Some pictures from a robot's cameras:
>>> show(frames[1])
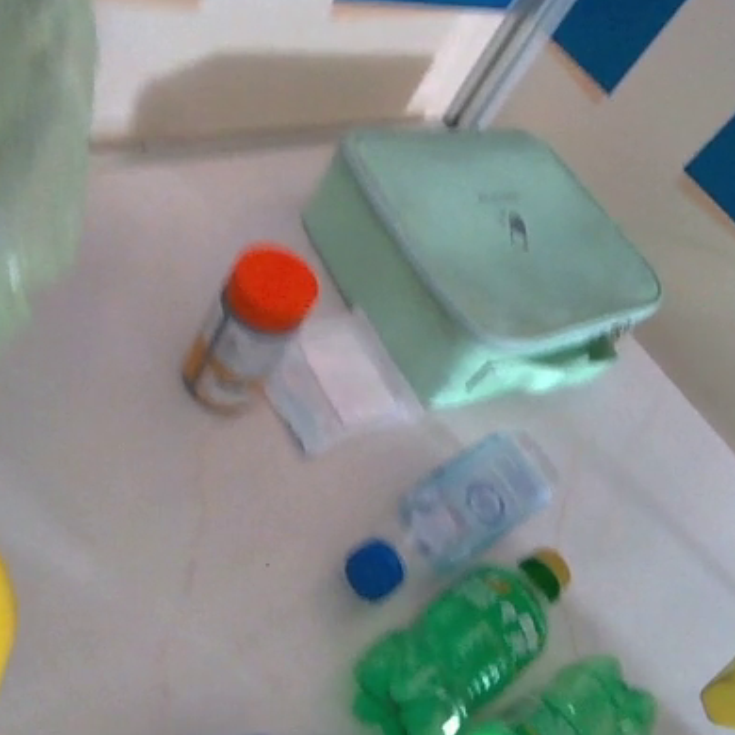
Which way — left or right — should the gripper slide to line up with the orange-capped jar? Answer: Left
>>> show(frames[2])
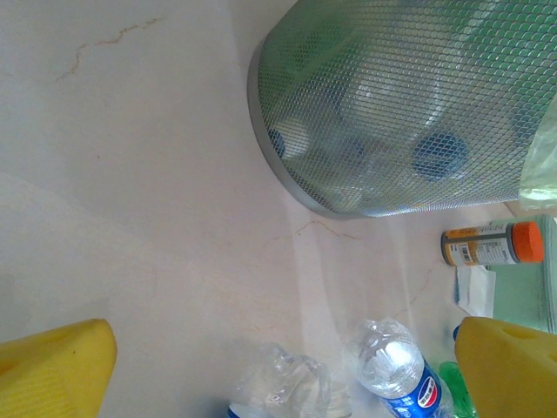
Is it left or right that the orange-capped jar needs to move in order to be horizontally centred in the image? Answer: Left
